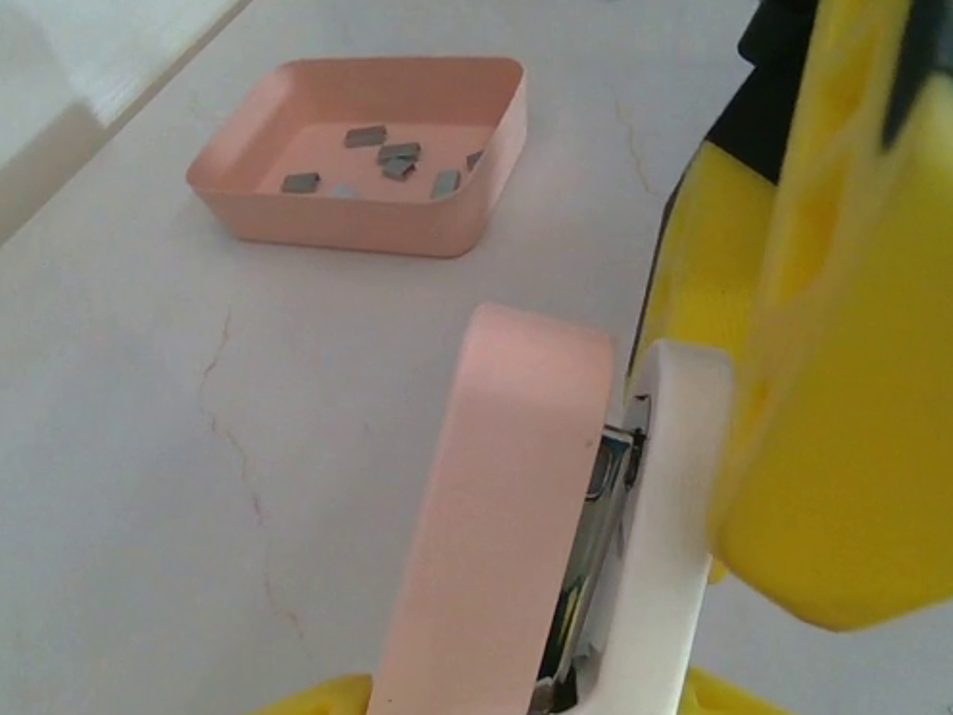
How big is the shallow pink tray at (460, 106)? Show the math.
Real size ≈ 19.2 cm
Edge pixels: (196, 157), (515, 157)
Size in pixels = 515 - 196 = 319 px
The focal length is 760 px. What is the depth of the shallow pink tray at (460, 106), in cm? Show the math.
Distance from the camera = focal length * real size / size in pixels = 760 * 19.2 / 319 = 45.7 cm
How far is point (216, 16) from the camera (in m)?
0.661
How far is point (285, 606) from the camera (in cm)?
31.2
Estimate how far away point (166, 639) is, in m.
0.315
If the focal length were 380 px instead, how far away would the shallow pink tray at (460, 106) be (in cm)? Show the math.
Distance from the camera = focal length * real size / size in pixels = 380 * 19.2 / 319 = 22.9 cm
